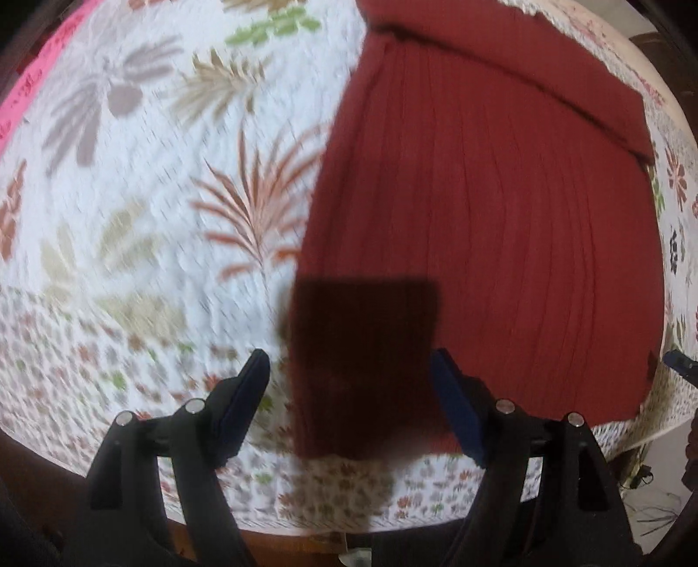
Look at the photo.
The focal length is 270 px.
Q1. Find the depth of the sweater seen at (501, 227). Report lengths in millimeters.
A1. 146

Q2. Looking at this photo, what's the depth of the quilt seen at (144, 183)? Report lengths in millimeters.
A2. 112

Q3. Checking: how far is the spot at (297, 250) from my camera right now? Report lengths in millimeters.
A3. 134

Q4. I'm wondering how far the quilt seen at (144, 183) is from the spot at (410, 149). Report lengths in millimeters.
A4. 159

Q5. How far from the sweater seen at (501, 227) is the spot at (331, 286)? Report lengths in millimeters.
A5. 111

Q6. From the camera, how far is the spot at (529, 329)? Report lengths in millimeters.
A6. 147

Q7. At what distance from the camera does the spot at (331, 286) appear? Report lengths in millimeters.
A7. 136

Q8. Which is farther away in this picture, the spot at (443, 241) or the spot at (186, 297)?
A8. spot at (443, 241)

